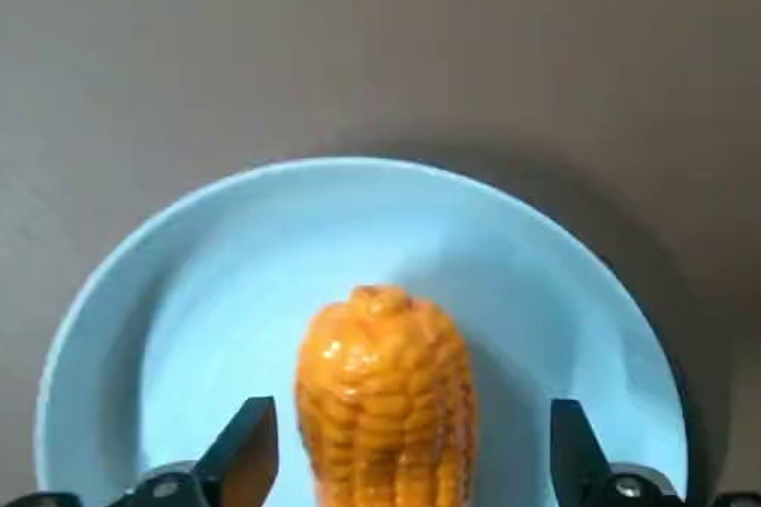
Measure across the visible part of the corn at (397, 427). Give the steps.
Actual size: about 4.4 cm
Endpoints: (299, 427), (476, 427)
Size in pixels = 476 - 299 = 177 px
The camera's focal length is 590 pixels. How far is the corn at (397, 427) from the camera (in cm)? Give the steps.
Distance = focal length * actual size / size in pixels = 590 * 4.4 / 177 = 14.7 cm
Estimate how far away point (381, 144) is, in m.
0.17
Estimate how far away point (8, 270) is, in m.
0.18
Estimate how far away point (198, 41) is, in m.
0.16
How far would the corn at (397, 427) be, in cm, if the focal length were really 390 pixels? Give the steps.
Distance = focal length * actual size / size in pixels = 390 * 4.4 / 177 = 9.7 cm
